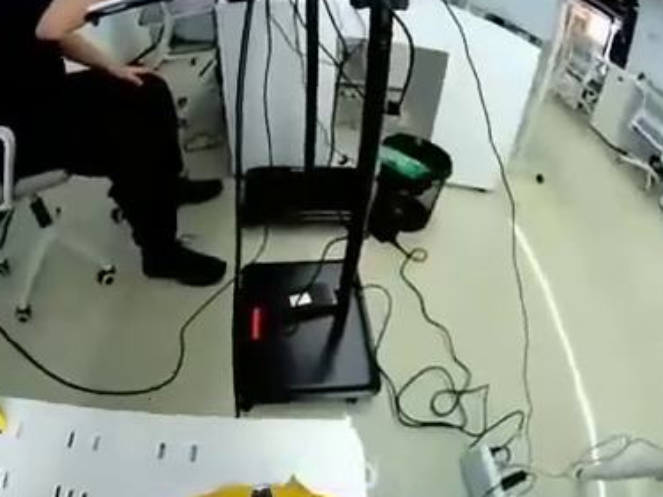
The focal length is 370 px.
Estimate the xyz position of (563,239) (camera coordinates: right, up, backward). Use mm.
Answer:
(1090, 94, -1507)

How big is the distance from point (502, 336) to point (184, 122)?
6.105 feet

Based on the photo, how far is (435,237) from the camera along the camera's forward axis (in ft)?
4.51

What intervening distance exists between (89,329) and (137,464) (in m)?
1.09

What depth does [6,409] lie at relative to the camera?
0.11m

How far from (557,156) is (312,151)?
188.8cm

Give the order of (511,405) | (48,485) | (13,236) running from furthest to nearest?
(13,236) > (511,405) > (48,485)

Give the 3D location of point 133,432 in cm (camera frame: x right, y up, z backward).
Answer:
(-7.4, -6.9, -11.5)

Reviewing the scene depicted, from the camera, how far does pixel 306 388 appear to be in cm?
84.3

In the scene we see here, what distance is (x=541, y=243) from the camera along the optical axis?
1456 millimetres

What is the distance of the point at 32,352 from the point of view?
2.826ft

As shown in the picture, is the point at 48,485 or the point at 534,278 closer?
the point at 48,485

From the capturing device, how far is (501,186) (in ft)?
5.64

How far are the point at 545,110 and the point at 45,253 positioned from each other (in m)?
3.79

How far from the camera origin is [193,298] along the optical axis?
1.07m

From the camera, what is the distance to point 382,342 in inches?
40.35

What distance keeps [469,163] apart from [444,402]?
41.56 inches

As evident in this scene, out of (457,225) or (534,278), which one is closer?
(534,278)

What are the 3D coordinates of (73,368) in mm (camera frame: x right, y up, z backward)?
(-744, -329, -851)

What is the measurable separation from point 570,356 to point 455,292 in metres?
0.49

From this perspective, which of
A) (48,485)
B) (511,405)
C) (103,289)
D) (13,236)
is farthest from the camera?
(13,236)

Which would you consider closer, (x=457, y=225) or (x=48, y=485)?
(x=48, y=485)

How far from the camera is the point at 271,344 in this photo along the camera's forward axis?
92.1 cm
